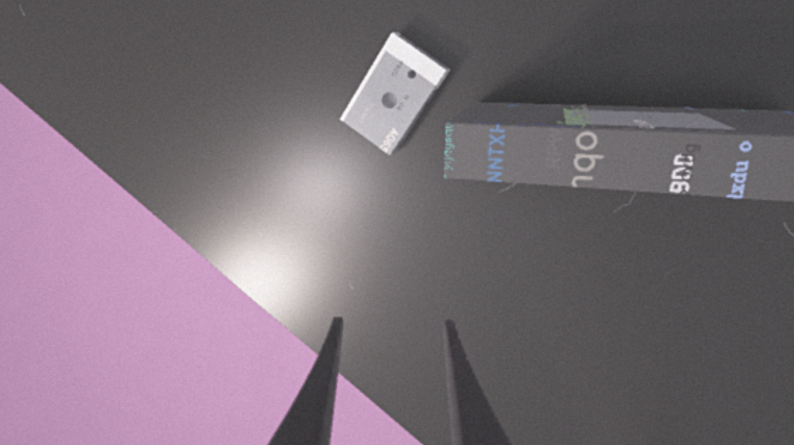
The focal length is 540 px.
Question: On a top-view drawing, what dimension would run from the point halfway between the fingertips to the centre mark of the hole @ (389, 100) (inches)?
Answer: 3.2 inches

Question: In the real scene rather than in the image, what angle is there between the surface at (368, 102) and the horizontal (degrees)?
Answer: 0 degrees

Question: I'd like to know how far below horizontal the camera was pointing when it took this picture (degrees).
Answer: 67 degrees

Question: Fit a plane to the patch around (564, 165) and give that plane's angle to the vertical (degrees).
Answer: 90 degrees

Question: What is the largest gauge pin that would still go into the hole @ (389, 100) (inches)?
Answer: 0.4 inches

